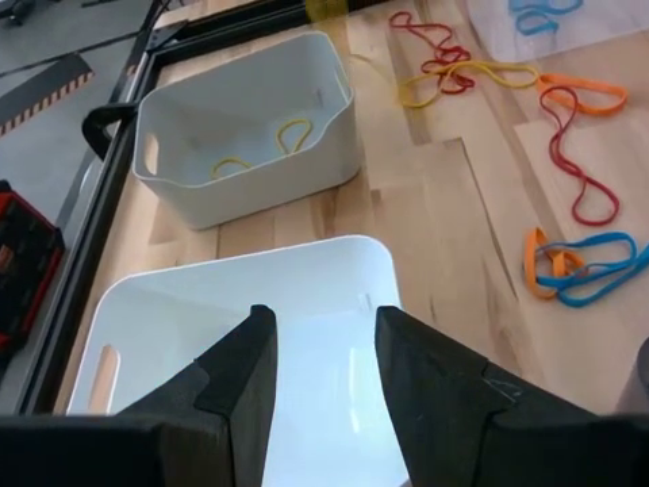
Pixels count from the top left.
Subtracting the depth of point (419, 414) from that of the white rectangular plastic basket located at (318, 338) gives 0.236 m.
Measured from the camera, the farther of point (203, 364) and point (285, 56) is point (285, 56).
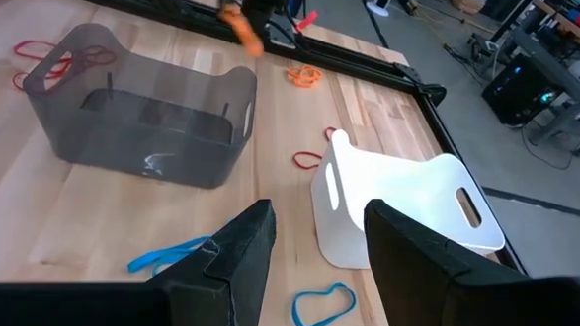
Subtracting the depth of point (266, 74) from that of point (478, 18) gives 4.272 m.
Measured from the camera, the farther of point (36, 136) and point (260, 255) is point (36, 136).
